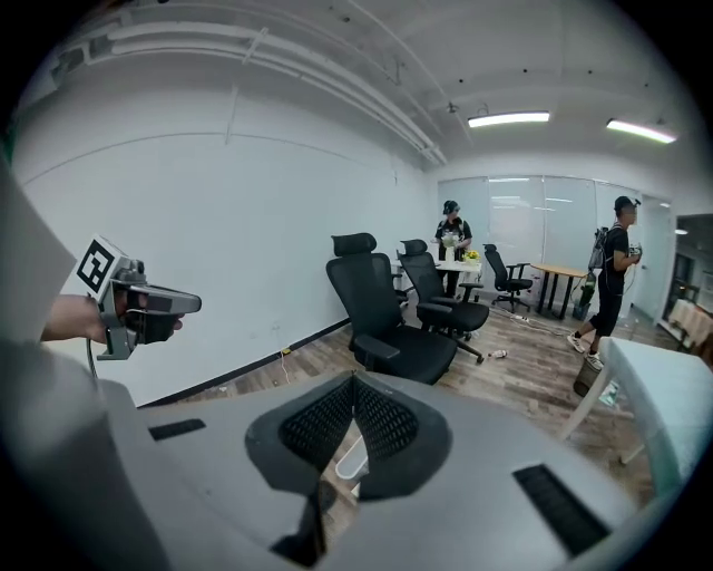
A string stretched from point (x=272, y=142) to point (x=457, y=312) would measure 2211 mm.
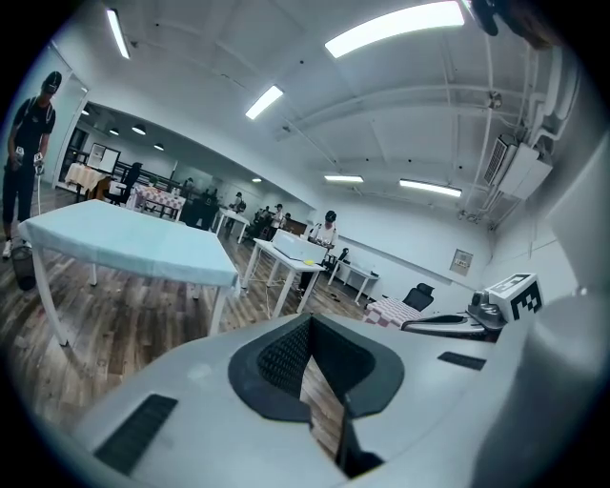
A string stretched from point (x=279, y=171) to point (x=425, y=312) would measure 5655 mm.
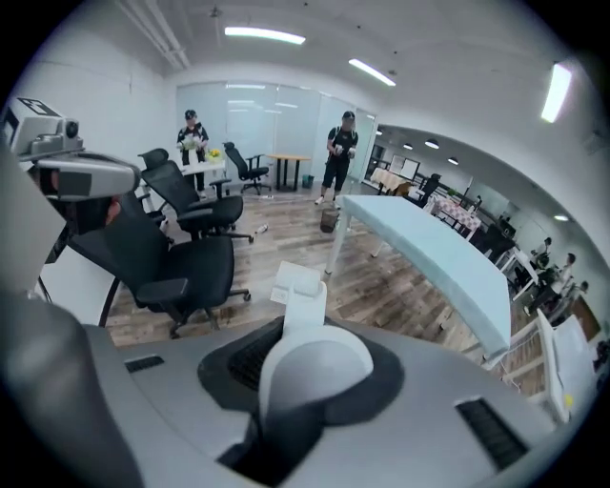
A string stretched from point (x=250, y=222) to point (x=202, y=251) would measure 1163 mm.
